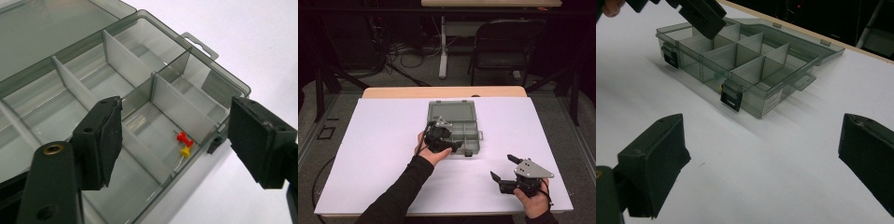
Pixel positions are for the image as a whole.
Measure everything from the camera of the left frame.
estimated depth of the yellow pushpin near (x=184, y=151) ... 17 centimetres
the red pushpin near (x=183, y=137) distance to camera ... 18 centimetres
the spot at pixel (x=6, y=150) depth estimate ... 16 centimetres
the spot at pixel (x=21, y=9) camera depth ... 23 centimetres
